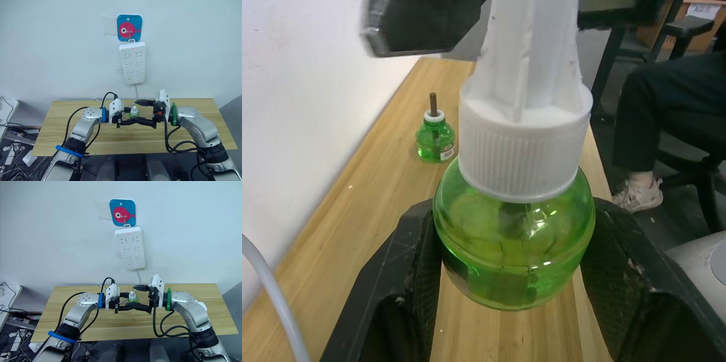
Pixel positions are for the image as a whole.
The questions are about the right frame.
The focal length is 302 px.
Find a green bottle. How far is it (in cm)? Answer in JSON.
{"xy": [514, 242], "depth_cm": 6.5}
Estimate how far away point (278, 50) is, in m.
0.226
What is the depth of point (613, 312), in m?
0.069
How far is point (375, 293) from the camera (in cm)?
5.8
